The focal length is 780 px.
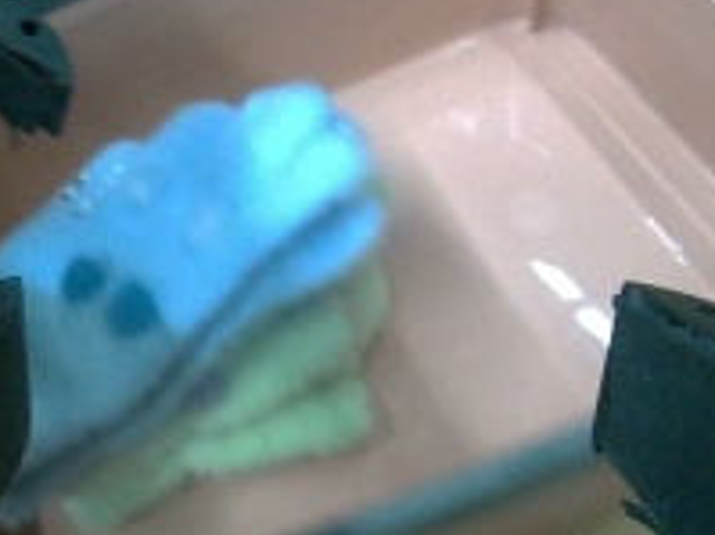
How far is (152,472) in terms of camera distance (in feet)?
0.68

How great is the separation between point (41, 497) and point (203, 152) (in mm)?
94

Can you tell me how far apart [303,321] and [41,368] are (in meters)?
0.06

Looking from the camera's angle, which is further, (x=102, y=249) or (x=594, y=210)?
(x=594, y=210)

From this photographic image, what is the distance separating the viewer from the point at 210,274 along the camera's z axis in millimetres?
175

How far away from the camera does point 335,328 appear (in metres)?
0.19

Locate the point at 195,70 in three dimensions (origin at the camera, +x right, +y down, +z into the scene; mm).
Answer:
(-56, -68, 266)

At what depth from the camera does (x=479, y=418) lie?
0.22 m

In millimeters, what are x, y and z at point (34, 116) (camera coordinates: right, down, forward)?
(-58, -27, 135)

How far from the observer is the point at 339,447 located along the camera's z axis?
22.2 cm

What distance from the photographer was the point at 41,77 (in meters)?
0.12

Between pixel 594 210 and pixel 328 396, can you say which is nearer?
pixel 328 396

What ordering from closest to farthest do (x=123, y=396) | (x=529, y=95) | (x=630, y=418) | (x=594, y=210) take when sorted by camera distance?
1. (x=630, y=418)
2. (x=123, y=396)
3. (x=594, y=210)
4. (x=529, y=95)

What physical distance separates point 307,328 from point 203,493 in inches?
2.60

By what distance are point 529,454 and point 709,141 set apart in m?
0.16

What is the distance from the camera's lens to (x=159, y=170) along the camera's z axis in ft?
0.65

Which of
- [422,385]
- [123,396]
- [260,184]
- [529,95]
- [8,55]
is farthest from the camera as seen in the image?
[529,95]

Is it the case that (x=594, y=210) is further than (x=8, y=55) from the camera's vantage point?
Yes

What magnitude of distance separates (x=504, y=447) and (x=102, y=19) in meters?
0.18

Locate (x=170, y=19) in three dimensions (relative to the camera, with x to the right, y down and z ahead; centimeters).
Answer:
(-6.1, -8.0, 24.9)

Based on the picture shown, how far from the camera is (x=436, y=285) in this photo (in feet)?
0.81

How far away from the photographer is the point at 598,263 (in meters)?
0.24

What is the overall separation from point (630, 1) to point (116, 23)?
0.16 metres
